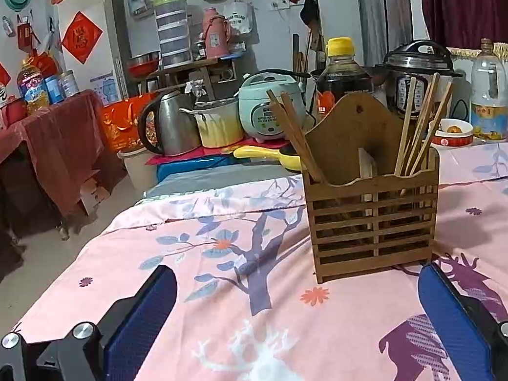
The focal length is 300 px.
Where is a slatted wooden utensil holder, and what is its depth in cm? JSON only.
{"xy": [373, 222], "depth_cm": 30.6}
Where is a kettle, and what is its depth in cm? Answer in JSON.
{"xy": [163, 126], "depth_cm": 94.1}
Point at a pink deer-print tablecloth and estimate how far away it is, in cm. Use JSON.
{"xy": [248, 339], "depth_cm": 25.5}
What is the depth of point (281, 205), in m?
0.514
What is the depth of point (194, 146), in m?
1.000
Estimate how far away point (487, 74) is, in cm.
64.0
